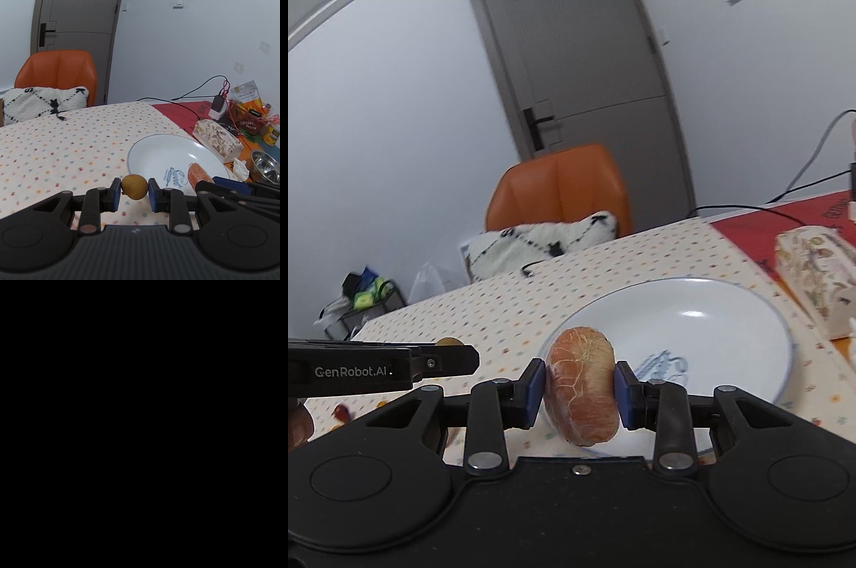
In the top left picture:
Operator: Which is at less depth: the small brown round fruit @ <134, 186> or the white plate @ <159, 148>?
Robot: small brown round fruit
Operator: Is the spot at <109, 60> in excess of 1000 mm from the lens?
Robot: yes
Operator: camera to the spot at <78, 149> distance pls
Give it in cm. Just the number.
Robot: 33.5
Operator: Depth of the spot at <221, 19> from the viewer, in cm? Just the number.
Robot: 64.0
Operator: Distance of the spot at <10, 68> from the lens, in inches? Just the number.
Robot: 40.1
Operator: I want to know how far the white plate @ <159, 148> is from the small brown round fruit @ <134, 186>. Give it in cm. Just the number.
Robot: 22.1
